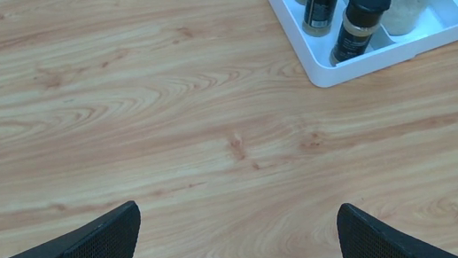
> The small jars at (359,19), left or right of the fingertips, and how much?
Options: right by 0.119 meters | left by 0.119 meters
right by 0.119 meters
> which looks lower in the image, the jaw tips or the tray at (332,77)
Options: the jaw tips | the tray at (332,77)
the jaw tips
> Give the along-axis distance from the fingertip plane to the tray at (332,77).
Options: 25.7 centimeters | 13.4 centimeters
25.7 centimeters
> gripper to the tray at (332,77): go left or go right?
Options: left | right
right
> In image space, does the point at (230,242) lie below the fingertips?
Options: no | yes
yes
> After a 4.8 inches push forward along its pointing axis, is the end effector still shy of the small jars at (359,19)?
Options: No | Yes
Yes
